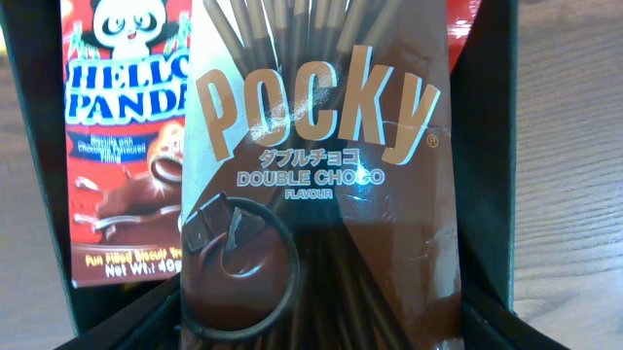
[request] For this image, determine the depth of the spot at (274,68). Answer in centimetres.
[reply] The distance between the lens and the spot at (274,68) is 7.2 cm.
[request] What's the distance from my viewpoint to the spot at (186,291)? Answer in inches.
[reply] The depth of the spot at (186,291) is 2.7 in.
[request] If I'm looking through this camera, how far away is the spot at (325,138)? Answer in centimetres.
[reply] Seen from the camera, the spot at (325,138) lies at a depth of 6.9 cm.
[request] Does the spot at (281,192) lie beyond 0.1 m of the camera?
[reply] no
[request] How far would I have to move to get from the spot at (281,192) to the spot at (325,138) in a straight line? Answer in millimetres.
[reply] As the crow flies, the spot at (281,192) to the spot at (325,138) is 15 mm.
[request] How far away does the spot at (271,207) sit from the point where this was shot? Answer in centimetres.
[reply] The spot at (271,207) lies at roughly 6.8 cm from the camera.
